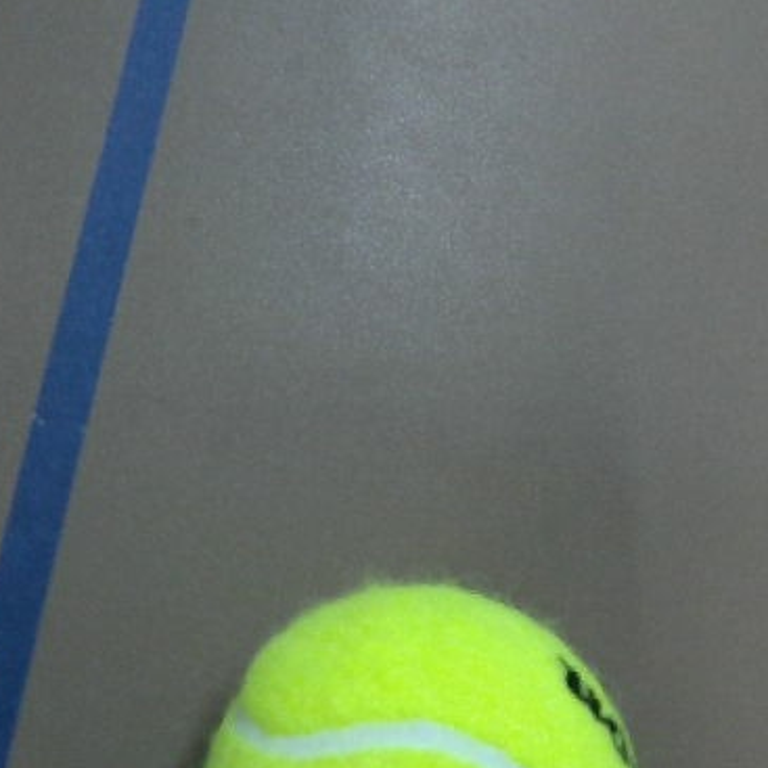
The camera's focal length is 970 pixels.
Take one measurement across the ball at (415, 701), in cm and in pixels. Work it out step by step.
Actual size: about 5.8 cm
Opposite edges: (231, 701), (614, 701)
Apparent size = 614 - 231 = 383 px
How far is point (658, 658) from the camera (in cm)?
18.6
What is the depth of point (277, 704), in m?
0.139
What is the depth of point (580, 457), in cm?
19.4
